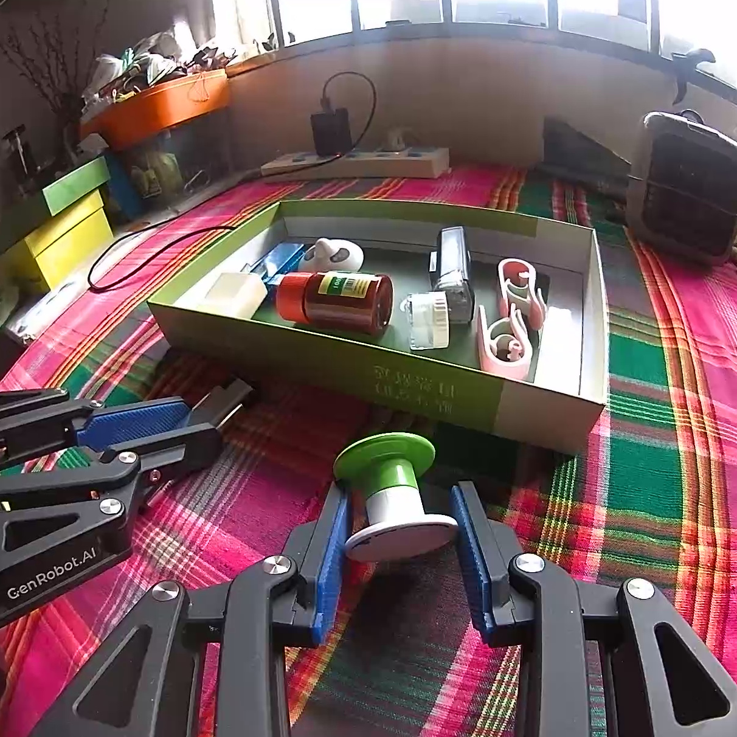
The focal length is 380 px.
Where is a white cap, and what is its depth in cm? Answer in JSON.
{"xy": [425, 307], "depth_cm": 16.9}
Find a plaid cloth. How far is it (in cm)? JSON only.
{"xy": [681, 497], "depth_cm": 12.1}
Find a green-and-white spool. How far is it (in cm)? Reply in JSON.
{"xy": [385, 464], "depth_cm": 11.3}
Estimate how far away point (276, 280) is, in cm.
22.0
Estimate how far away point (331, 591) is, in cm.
7.8
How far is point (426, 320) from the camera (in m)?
0.17
